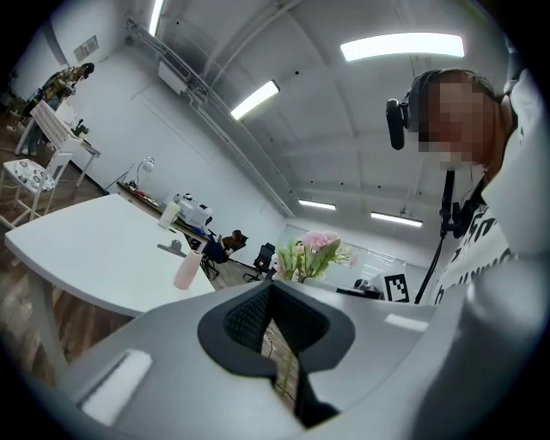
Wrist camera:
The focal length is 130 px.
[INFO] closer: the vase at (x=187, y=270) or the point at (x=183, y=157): the vase at (x=187, y=270)
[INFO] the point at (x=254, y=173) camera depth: 12.5 ft
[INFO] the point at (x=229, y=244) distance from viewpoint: 8.5 ft
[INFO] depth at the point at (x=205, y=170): 10.5 ft
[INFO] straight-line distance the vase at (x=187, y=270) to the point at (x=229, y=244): 7.7 ft
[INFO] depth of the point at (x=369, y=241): 11.6 ft
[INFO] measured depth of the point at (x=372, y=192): 10.0 ft
